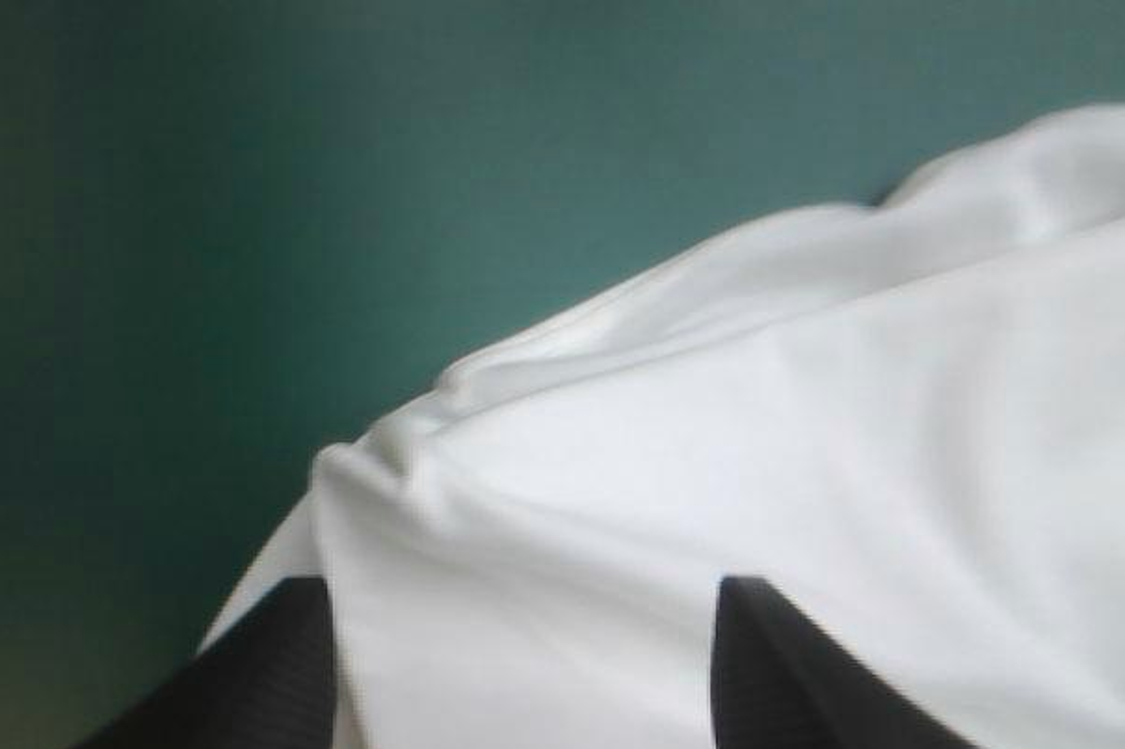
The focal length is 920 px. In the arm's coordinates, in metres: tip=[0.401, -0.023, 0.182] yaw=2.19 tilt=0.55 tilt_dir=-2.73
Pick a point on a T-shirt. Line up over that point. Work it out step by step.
T-shirt: pixel (772, 426)
Going straight down, the gripper lands at: (486, 611)
Offset right in the picture ≈ 0.075 m
Offset up in the picture ≈ 0.042 m
Picture right, in the arm's axes = (cos(yaw), sin(yaw)) = (cos(2.19), sin(2.19)) = (-0.580, 0.814)
Picture up, in the arm's axes = (-sin(yaw), cos(yaw)) = (-0.814, -0.580)
Move = offset right × picture right + offset up × picture up = 0.075 × (-0.580, 0.814) + 0.042 × (-0.814, -0.580) = (-0.078, 0.037) m
New position = tip + move = (0.401, -0.023) + (-0.078, 0.037) = (0.323, 0.014) m
Distance to move = √((-0.078)² + 0.037²) = 0.086 m
Lined up before moving (within 0.02 m)? 0.086 ≥ 0.02, so no
